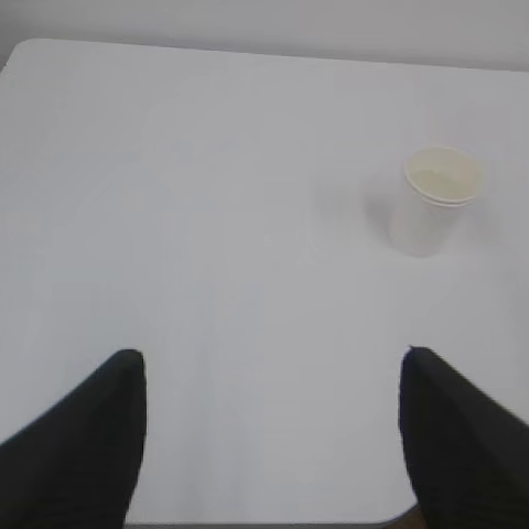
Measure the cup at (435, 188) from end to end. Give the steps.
True size ~ 10.3 cm
Edge pixels: (404, 251), (455, 150)
Size in the image = sqrt((455 - 404)**2 + (251 - 150)**2) = 113 px
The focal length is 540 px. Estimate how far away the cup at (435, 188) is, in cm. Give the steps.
Depth = focal length * true size / size in the image = 540 * 10.3 / 113 = 49.2 cm
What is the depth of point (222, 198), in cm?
54.9
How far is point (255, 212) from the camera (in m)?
0.540
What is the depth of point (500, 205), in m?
0.572
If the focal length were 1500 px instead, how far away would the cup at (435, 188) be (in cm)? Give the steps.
Depth = focal length * true size / size in the image = 1500 * 10.3 / 113 = 136.7 cm
